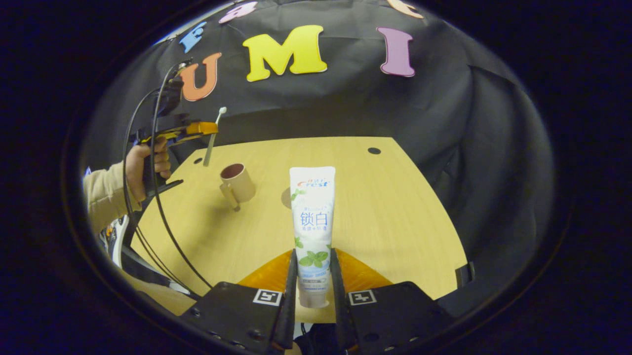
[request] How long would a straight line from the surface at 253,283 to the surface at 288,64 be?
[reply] Best guess: 740 mm.
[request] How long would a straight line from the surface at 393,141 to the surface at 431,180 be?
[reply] Best guess: 365 mm.
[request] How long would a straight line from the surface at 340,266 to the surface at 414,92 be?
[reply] Best guess: 700 mm.
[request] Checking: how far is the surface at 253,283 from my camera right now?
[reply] I'd estimate 78 mm.
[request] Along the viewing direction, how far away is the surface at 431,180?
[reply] Estimated at 714 mm.
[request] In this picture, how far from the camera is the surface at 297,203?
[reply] About 117 mm.
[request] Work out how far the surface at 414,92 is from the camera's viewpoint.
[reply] It's roughly 450 mm from the lens.
